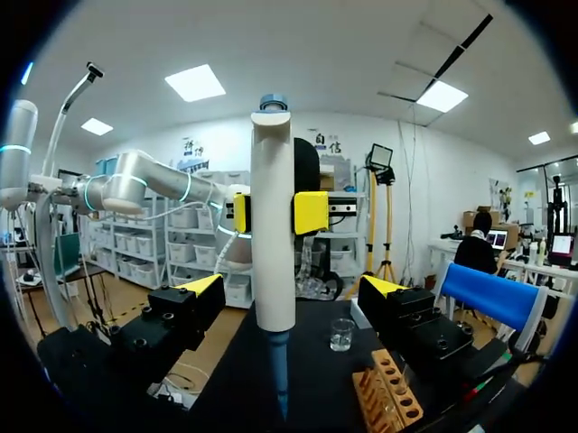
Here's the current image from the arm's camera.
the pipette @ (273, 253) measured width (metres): 0.023
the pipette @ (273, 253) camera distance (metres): 0.098
